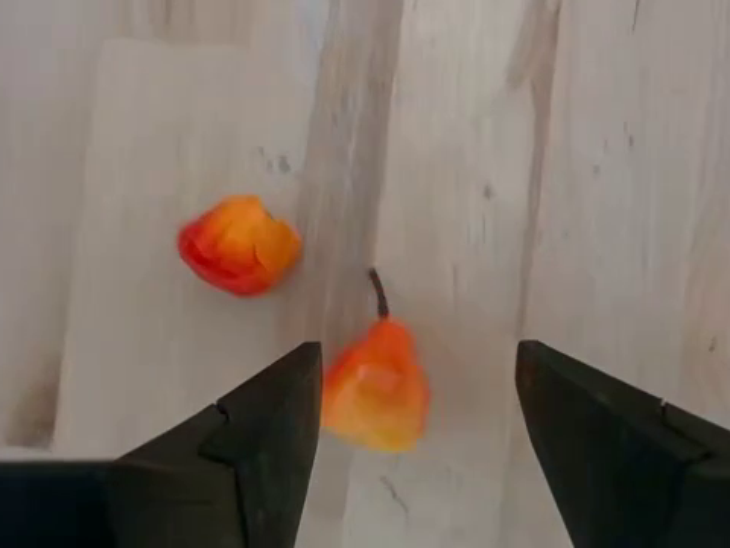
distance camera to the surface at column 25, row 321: 154 millimetres
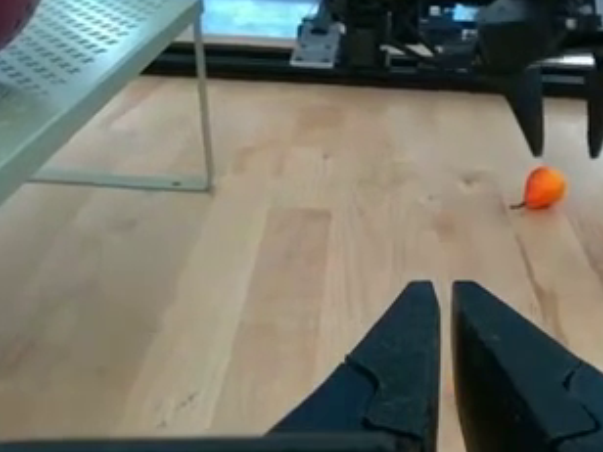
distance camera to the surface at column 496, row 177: 541 millimetres
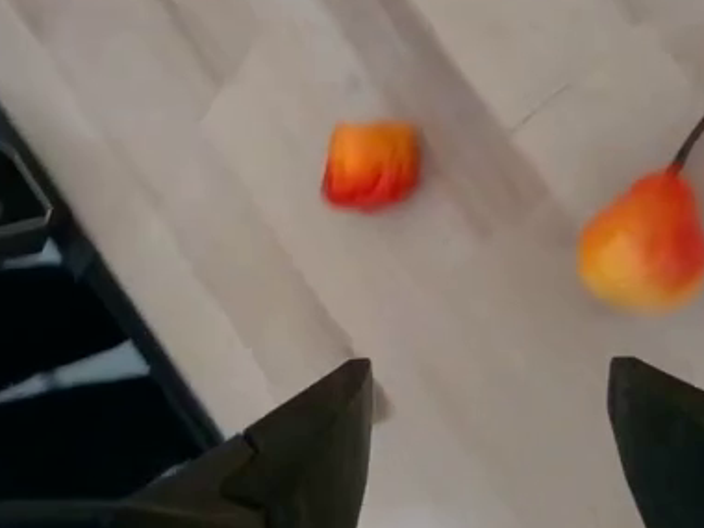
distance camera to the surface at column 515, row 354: 186 millimetres
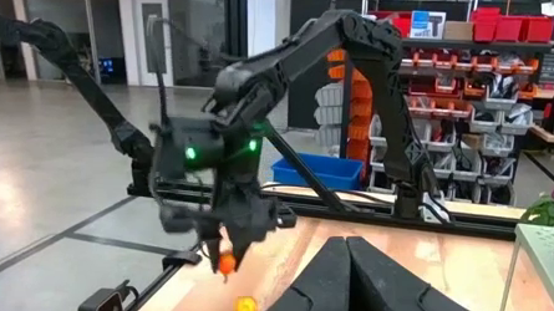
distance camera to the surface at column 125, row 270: 2137 millimetres
